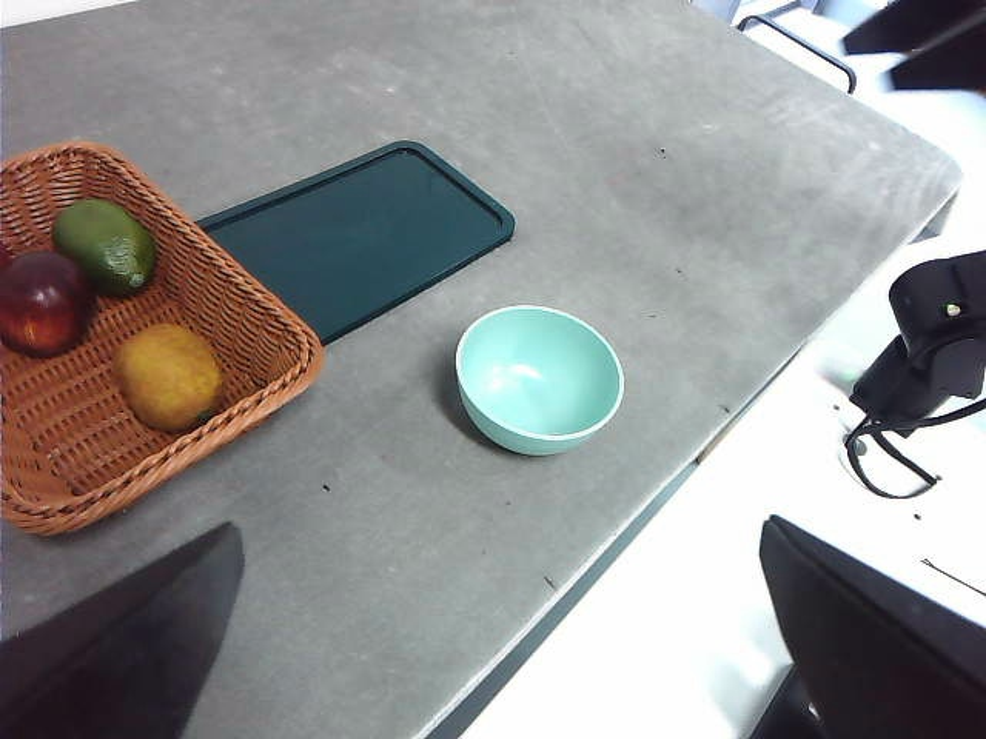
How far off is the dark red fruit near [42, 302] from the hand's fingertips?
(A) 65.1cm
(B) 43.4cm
B

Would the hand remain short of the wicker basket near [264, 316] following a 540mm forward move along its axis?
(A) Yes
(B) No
B

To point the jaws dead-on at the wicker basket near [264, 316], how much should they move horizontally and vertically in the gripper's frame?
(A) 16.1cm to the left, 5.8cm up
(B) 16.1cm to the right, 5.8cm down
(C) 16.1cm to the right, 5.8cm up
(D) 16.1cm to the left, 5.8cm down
D

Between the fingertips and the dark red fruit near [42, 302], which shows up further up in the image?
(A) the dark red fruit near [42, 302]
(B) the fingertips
A

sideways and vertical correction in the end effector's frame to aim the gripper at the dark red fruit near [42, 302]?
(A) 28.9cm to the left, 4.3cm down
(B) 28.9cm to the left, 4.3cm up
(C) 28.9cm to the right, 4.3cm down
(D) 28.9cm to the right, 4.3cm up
A

